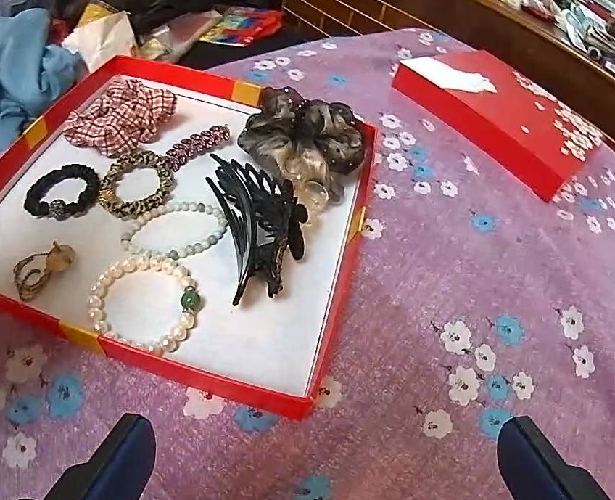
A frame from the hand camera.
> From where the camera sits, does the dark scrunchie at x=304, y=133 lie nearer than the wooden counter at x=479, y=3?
yep
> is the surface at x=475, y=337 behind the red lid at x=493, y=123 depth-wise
nope
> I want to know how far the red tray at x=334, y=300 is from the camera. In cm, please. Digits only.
27.2
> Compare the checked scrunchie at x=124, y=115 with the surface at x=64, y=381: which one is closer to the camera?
surface at x=64, y=381
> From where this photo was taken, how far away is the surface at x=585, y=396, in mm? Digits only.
271
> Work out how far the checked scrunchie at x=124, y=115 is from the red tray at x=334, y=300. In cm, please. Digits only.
21.5
